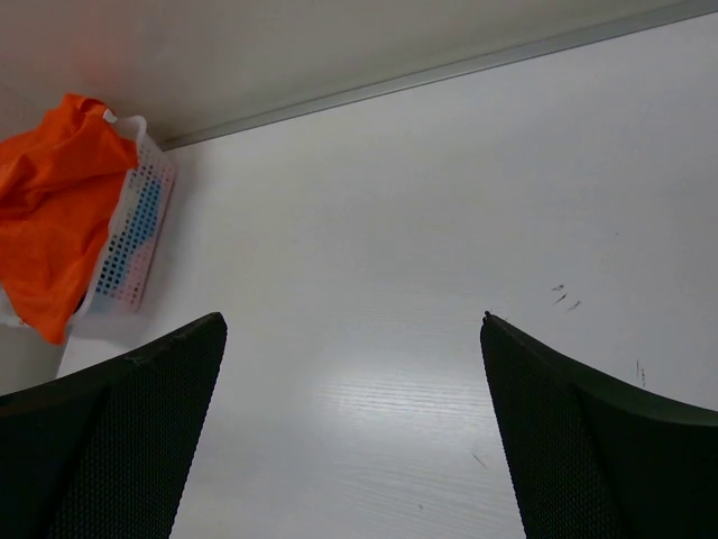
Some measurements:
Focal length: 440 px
[request] which is deeper the white lattice basket seen at (132, 245) or the spot at (356, 171)
Format: JSON
[reply] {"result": "white lattice basket seen at (132, 245)"}
[request] What's the camera depth reading for the spot at (439, 250)? In centimetres, please. No need to be exact. Format: JSON
[reply] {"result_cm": 49}
[request] The spot at (608, 23) or the spot at (119, 429), farther from camera? Format: JSON
[reply] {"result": "spot at (608, 23)"}
[request] Tell me the distance between the camera and the spot at (287, 476). In centimetres, please. No need to be exact. Format: JSON
[reply] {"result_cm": 49}
[request] Tell me how far into the scene the spot at (100, 36) sits, measured from the camera. In centimetres, please. No need to be exact. Format: JSON
[reply] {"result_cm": 61}
[request] Estimate depth: the spot at (357, 521). In centimetres, please. No need to be exact. Format: JSON
[reply] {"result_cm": 44}
[request] Judging from the image, how far is the white lattice basket seen at (132, 245) from the spot at (356, 171)? In centimetres, please. No need to be exact. Format: JSON
[reply] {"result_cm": 38}
